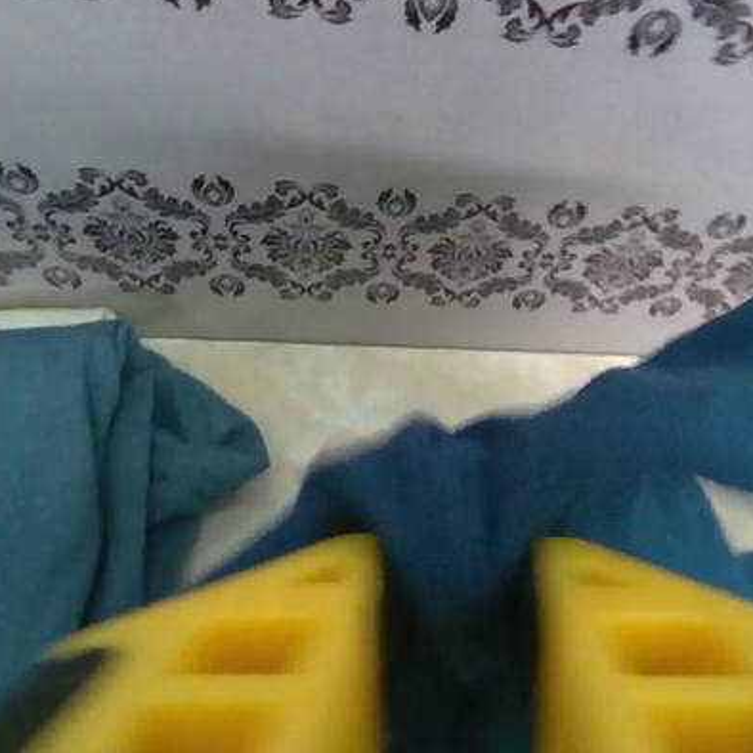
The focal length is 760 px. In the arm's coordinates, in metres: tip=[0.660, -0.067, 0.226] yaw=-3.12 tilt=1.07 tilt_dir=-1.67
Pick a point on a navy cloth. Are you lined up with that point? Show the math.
Navy cloth: pixel (41, 467)
Where the gripper would land if it went straight down: (461, 576)
Gap right in the image ≈ -0.101 m
Gap up in the image ≈ 0.061 m
Image right, in the arm's axes = (cos(yaw), sin(yaw)) = (cos(-3.12), sin(-3.12)) = (-1.000, -0.022)
Image up, in the arm's axes = (-sin(yaw), cos(yaw)) = (0.022, -1.000)
Move = gap right × image right + gap up × image up = -0.101 × (-1.000, -0.022) + 0.061 × (0.022, -1.000) = (0.102, -0.059) m
Goal = tip + move = (0.660, -0.067) + (0.102, -0.059) = (0.762, -0.126) m
Length of the move = √(0.102² + (-0.059)²) = 0.118 m
Lined up (within 0.02 m)? 0.118 ≥ 0.02, so no
